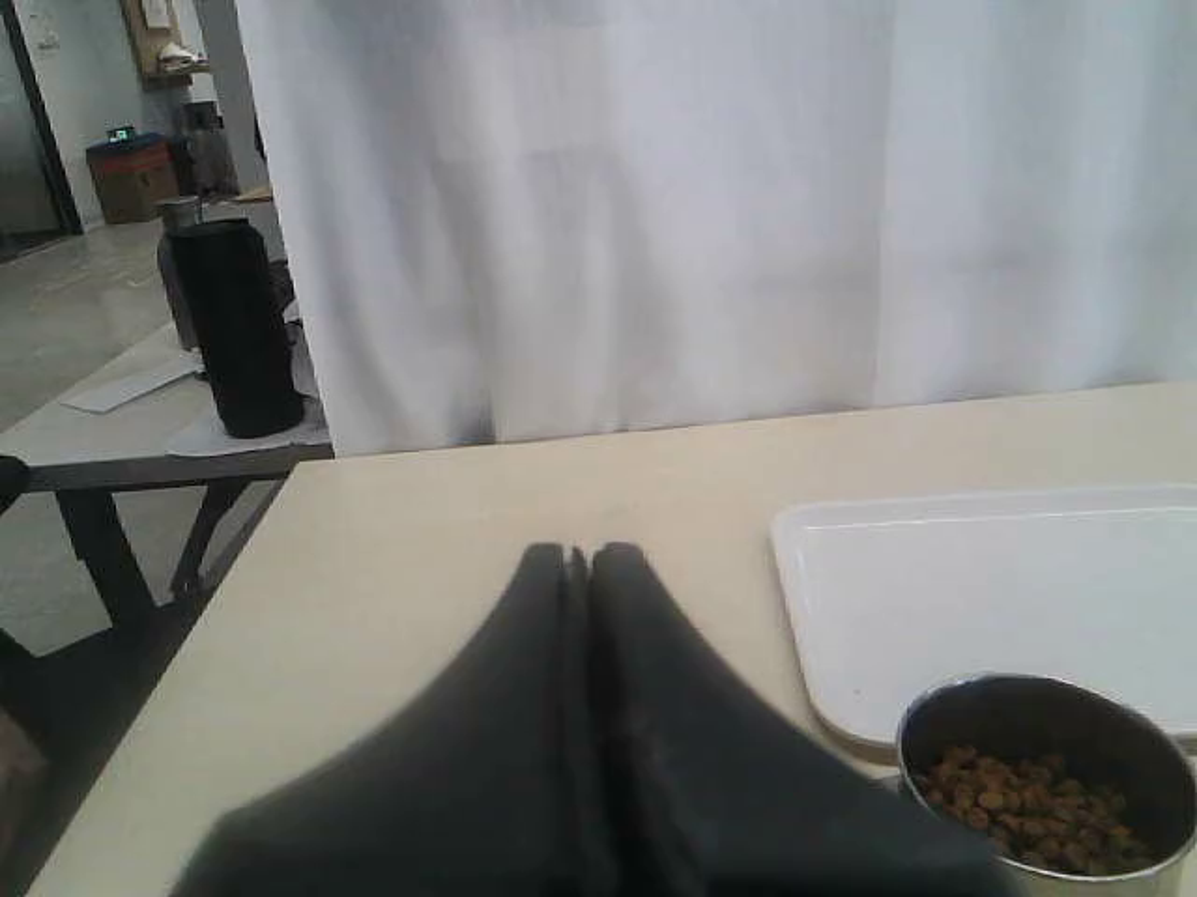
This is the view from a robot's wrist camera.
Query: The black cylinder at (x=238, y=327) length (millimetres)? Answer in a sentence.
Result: In the real world, the longest dimension of the black cylinder at (x=238, y=327) is about 202 mm.
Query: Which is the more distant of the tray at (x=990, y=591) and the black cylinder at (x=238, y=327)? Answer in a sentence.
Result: Comparing the black cylinder at (x=238, y=327) and the tray at (x=990, y=591), the more distant object is the black cylinder.
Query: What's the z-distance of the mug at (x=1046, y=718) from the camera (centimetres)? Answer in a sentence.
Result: In camera coordinates, the mug at (x=1046, y=718) has a depth of 35.2 cm.
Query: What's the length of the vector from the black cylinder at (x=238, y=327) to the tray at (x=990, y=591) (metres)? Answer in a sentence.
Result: From the black cylinder at (x=238, y=327) to the tray at (x=990, y=591) it is 0.656 m.
